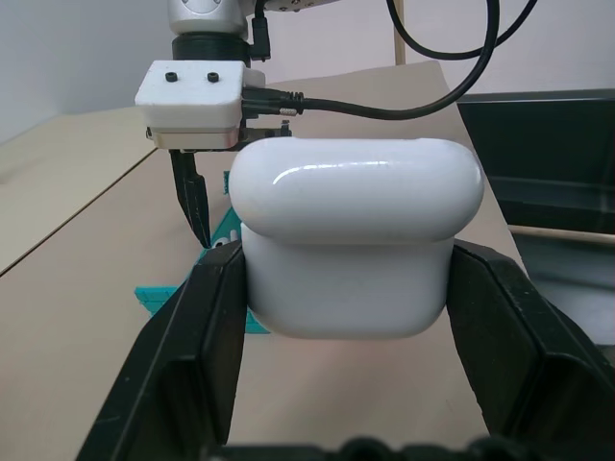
Question: does the camera sit more than 6 centimeters from the white case at [356, 239]
(Y/N)
Answer: Y.

Question: Need depth of the spot at pixel [85, 259] from the camera. (in cm)
Answer: 30.0 centimeters.

Question: Give me the range from the camera to the spot at pixel [84, 300]. (in cm)
Answer: 25.4 centimeters.

Question: Where along the depth axis is the spot at pixel [349, 224], counting from the camera? (in cm)
Answer: 7.3 centimeters.

Question: Guess how far the spot at pixel [284, 144] is from the lens. (in cm)
Answer: 7.2 centimeters.

